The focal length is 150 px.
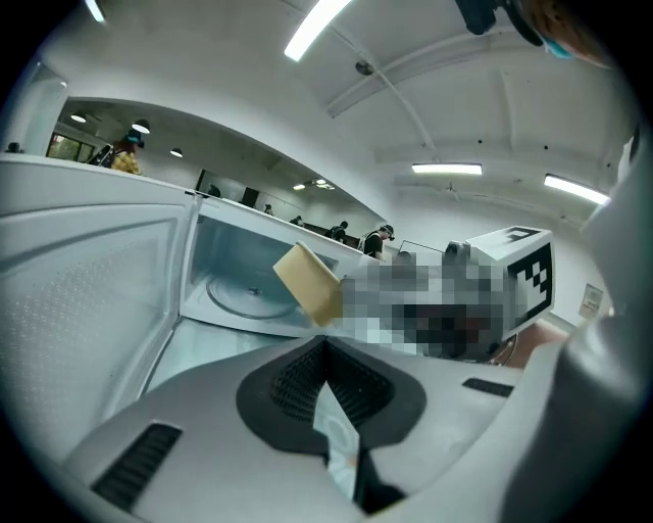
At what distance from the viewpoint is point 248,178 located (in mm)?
4621

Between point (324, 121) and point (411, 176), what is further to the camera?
point (411, 176)

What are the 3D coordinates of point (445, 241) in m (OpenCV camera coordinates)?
(2.625, -0.436, 2.895)

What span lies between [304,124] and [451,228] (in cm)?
363.6

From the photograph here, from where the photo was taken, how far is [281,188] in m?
5.206

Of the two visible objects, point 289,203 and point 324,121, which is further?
point 289,203

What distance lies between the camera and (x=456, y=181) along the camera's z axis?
7.870 ft

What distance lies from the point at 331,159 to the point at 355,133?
0.914m

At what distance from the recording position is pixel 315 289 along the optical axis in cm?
16.6

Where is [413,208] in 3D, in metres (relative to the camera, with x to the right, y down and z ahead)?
(2.290, -1.375, 3.610)

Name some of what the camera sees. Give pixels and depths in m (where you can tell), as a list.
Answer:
- container (309, 283): 0.168 m
- glass turntable (240, 296)

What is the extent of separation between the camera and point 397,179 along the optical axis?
3637mm

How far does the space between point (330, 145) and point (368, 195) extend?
145.8 centimetres

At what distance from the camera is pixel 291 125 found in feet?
6.893

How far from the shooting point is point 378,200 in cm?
366.2

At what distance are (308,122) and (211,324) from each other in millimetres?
3277

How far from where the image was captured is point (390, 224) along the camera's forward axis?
4111 millimetres

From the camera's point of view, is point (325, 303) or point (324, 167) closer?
point (325, 303)
